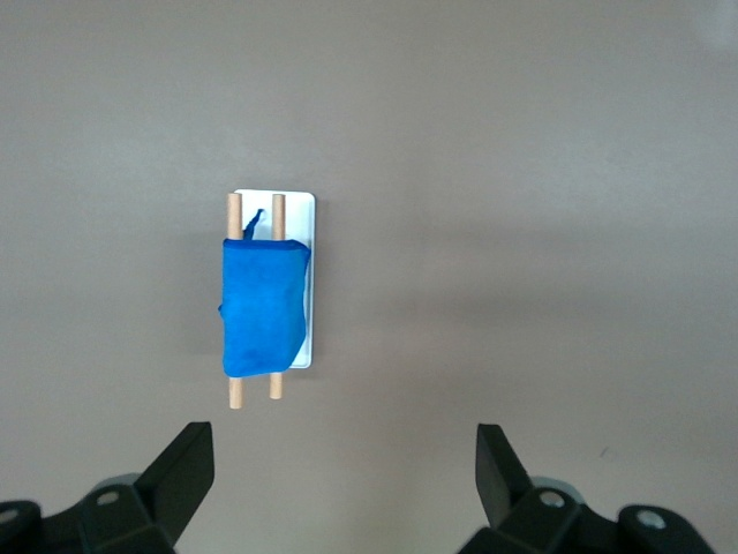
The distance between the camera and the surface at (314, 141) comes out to 57.9 centimetres.
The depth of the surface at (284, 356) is 52.0 centimetres.
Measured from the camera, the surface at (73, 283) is 60.0 centimetres away.
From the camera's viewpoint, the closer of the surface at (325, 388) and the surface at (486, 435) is the surface at (486, 435).
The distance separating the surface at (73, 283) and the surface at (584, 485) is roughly 79.9 centimetres.
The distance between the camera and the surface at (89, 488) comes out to 65.3 centimetres.
